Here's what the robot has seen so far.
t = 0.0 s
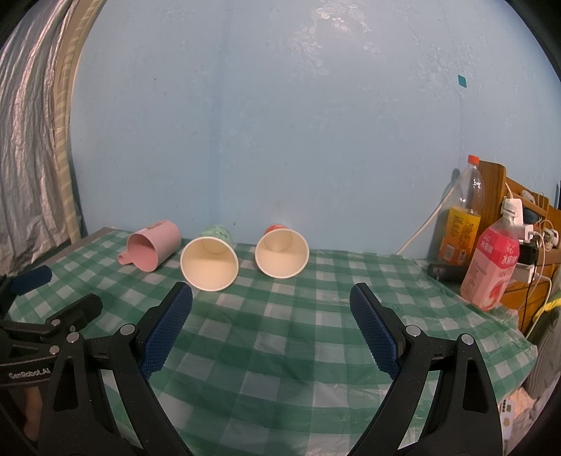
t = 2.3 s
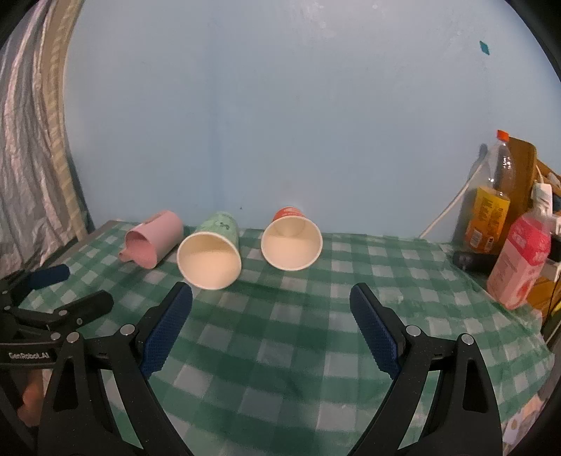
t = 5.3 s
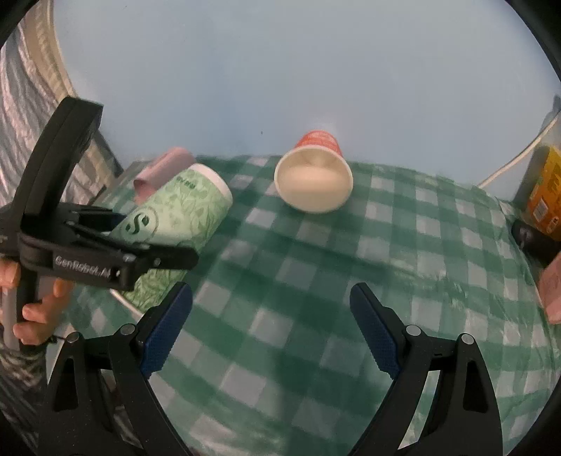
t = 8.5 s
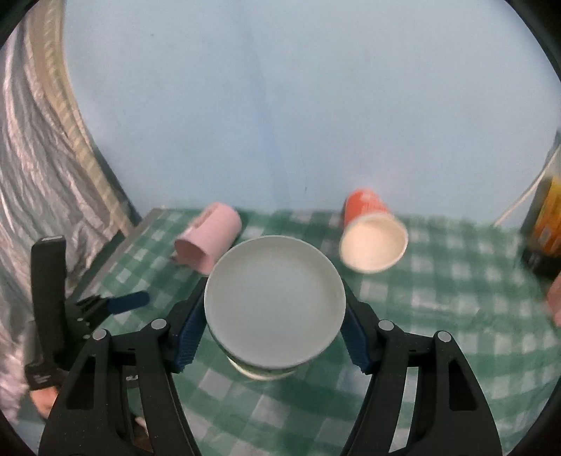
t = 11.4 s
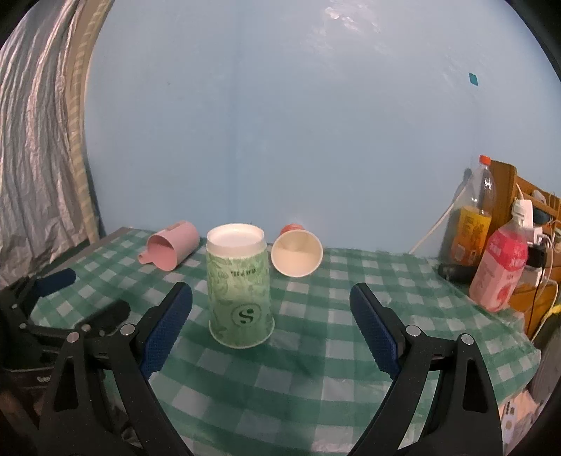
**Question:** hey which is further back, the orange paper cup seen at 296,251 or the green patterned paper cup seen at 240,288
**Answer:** orange paper cup

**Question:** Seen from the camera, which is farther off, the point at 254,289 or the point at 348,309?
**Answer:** point at 348,309

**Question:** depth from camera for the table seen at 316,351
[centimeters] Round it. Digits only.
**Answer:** 22

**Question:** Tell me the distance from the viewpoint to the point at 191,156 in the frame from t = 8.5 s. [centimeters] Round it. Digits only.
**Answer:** 37

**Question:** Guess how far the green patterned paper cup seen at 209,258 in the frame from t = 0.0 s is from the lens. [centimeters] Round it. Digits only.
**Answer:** 35

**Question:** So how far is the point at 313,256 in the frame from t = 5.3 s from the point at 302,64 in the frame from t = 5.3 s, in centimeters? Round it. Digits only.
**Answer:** 24

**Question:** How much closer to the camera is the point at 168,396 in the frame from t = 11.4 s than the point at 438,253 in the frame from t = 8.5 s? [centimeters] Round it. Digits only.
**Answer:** 10

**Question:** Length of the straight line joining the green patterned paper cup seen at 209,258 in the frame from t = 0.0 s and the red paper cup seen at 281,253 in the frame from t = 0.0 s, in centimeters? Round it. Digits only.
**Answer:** 14

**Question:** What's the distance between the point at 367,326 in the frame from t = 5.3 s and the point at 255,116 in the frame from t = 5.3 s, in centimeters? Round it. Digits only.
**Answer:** 32

